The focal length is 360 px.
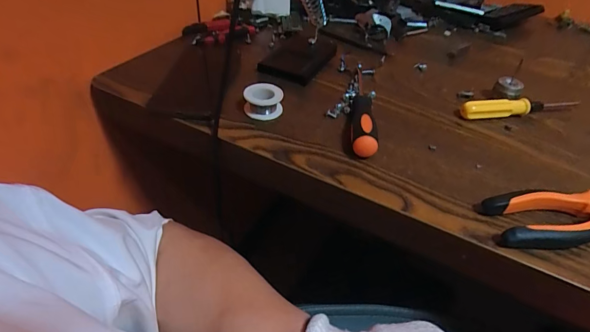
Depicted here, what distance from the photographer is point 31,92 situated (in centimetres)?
38.6

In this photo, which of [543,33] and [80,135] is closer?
[80,135]

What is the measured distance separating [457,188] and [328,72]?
9.19 inches

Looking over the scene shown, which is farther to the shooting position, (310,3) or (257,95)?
(310,3)

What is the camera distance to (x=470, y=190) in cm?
33.0

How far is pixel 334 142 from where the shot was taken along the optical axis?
1.231 ft

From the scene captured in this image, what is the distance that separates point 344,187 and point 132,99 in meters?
0.271

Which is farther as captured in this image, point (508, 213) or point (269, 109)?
point (269, 109)

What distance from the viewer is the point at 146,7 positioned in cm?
30.0

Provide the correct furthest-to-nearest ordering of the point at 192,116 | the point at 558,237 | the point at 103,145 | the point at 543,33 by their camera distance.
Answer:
the point at 543,33 → the point at 103,145 → the point at 192,116 → the point at 558,237

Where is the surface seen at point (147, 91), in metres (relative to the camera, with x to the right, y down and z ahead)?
(-0.175, -0.088, 0.427)

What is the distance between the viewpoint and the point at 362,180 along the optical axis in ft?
1.094

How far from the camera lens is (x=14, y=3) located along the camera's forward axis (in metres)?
0.264

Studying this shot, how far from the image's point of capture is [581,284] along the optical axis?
266 mm

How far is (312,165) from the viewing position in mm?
343

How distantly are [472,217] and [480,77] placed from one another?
0.280 meters

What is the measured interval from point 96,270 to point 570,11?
2.842 ft

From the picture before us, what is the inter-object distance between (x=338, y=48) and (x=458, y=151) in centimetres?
23.8

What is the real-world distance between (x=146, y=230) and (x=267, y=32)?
39.0 cm

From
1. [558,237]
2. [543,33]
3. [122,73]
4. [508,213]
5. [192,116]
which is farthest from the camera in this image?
[543,33]

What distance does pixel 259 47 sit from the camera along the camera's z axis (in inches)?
20.79

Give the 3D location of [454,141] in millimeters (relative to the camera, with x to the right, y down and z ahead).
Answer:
(171, -26, 385)

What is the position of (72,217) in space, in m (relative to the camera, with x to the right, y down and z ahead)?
(-0.150, 0.035, 0.242)
